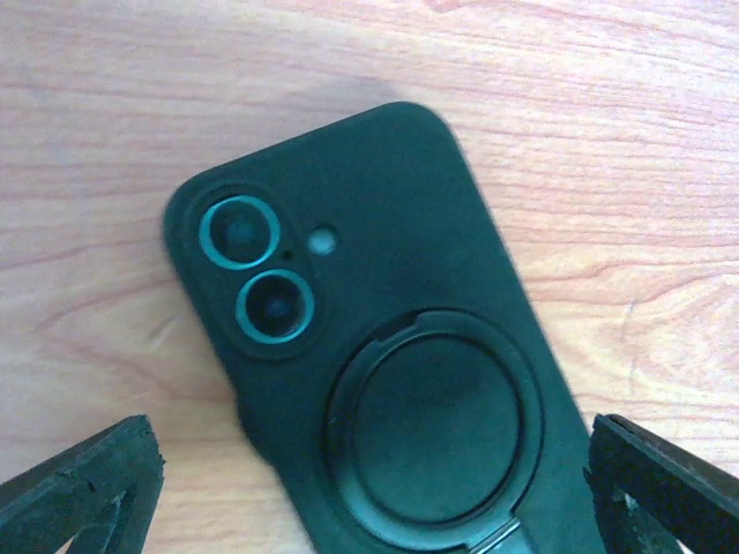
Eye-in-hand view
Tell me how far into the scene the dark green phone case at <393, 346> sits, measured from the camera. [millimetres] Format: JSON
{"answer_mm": 104}
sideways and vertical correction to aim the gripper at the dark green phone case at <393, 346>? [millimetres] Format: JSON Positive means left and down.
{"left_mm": -5, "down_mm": -14}
